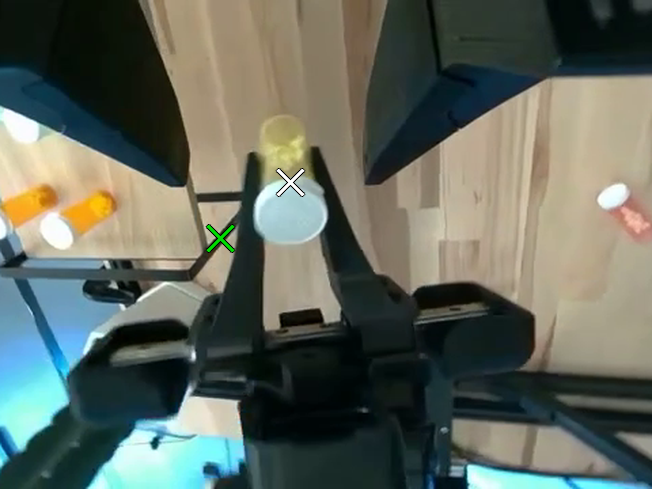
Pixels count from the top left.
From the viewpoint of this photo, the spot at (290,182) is 15.9 cm away.
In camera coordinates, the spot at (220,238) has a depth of 41.0 cm.
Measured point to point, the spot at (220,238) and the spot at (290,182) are 26.6 cm apart.
